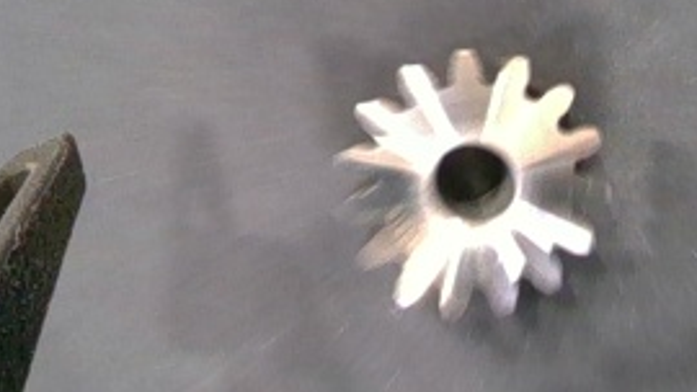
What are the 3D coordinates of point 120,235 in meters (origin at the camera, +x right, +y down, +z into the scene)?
(-0.054, 0.009, 0.197)

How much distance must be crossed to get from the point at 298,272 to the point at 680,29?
3.90 inches

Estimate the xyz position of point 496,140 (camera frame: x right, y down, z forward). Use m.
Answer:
(0.028, -0.010, 0.157)

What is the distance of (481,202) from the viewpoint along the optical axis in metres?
0.17

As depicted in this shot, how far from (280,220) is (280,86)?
0.03m

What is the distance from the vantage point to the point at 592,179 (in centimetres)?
18.5

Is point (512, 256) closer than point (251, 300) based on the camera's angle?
Yes

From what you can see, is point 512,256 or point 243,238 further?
point 243,238

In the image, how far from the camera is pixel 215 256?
19.6 cm

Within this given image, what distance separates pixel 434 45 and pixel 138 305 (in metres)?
0.09

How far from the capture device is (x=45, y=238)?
0.375 feet

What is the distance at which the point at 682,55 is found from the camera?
7.05 inches

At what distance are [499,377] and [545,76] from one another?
0.230 ft

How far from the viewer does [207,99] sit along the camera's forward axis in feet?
0.62

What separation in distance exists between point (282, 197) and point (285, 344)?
3.5 cm

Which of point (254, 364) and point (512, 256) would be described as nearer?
point (512, 256)

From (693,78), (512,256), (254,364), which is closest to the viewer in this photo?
(512,256)

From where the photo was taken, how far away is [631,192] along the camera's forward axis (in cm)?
18.5

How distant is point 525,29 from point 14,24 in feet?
0.38

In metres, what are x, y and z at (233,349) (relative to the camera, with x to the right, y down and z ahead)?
(-0.027, 0.037, 0.200)

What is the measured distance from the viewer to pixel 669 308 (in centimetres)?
18.9

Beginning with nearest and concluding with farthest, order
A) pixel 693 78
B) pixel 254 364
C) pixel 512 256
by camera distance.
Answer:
pixel 512 256 < pixel 693 78 < pixel 254 364

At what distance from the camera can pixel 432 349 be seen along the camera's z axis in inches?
7.71
